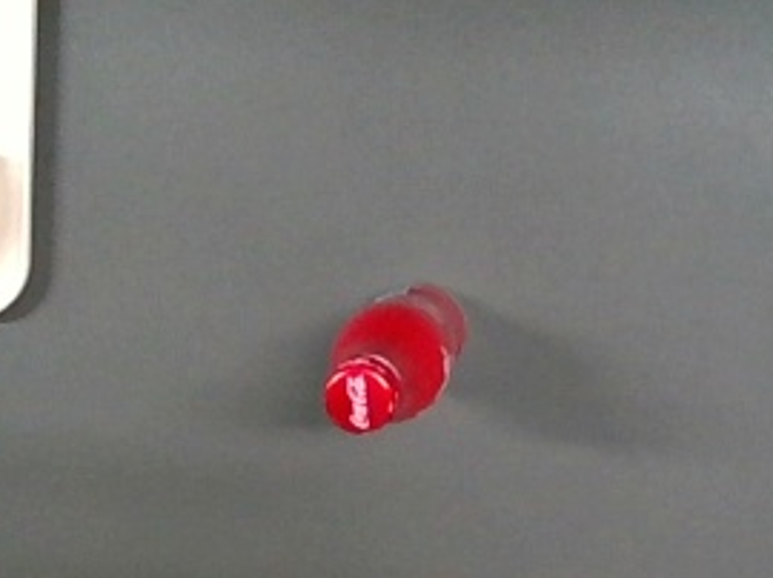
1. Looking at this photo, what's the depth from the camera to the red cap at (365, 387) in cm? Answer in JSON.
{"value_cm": 41.9}
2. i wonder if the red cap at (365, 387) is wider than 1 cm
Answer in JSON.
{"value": true}
